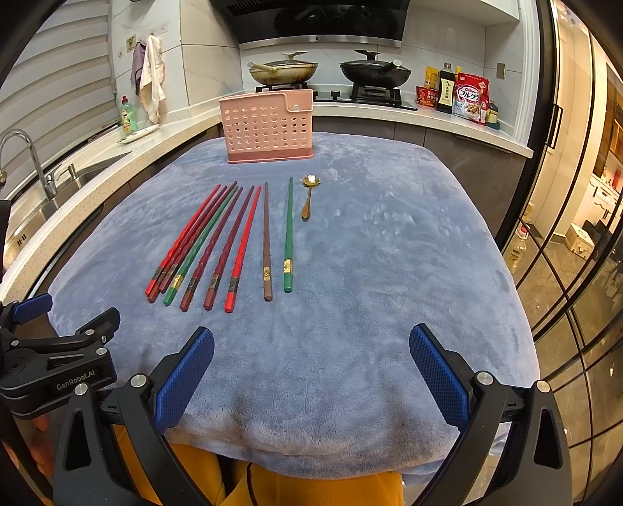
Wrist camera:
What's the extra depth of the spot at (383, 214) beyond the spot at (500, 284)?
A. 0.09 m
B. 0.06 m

A

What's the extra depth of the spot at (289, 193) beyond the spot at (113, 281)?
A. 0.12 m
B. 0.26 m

A

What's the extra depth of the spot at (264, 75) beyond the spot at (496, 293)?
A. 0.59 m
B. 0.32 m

A

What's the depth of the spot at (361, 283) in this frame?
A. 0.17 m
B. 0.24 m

B

